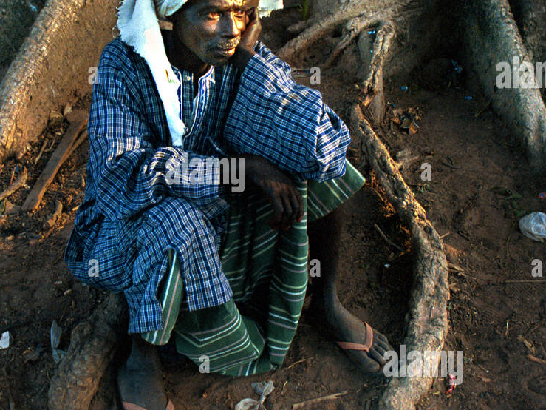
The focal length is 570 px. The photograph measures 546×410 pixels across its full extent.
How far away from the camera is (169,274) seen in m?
2.16

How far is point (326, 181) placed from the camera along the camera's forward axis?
97.9 inches

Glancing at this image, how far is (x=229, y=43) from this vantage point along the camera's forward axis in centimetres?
227

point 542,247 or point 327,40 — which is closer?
point 542,247

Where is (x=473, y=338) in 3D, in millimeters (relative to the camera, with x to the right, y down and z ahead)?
(992, 668, 3010)

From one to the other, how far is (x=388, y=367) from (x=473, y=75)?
253cm

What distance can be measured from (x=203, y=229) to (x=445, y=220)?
1864mm

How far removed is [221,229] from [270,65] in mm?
740

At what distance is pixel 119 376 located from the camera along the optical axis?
2.62m

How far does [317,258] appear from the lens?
9.08 ft

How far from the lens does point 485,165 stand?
3.88m

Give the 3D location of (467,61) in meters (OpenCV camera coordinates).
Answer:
(1.43, -1.07, 4.50)

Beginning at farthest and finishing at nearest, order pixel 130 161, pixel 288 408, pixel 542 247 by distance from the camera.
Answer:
pixel 542 247 → pixel 288 408 → pixel 130 161

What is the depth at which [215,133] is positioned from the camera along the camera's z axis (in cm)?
263

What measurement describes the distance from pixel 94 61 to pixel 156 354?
8.54ft

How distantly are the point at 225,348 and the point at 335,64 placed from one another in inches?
98.5

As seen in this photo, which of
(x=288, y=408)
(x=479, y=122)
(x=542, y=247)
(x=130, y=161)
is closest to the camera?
(x=130, y=161)

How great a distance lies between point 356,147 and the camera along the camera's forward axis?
361cm

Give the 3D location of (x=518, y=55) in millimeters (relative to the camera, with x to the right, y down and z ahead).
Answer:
(1599, -982, 4014)

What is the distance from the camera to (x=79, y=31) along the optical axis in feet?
13.4

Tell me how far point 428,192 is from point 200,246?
196 centimetres

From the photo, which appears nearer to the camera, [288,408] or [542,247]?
[288,408]
